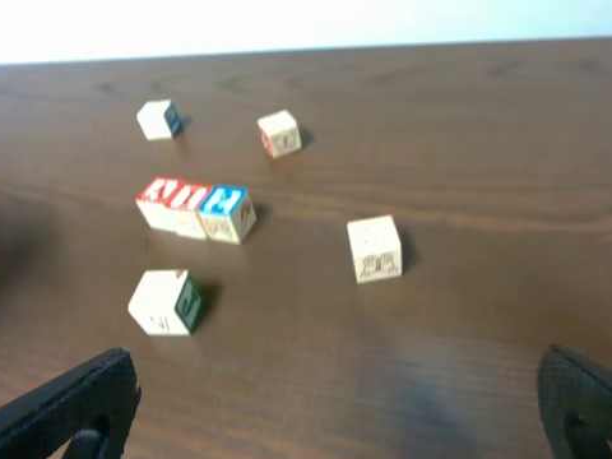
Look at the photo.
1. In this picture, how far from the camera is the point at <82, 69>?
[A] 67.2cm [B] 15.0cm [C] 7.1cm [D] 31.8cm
[A]
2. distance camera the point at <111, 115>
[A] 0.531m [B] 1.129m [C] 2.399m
[A]
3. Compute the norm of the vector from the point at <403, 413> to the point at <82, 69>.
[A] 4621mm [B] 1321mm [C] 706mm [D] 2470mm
[C]
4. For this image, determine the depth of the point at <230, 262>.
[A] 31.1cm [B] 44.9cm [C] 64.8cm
[A]
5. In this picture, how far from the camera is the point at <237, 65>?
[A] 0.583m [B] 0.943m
[A]
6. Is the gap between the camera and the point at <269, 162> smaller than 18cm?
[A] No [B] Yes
[A]
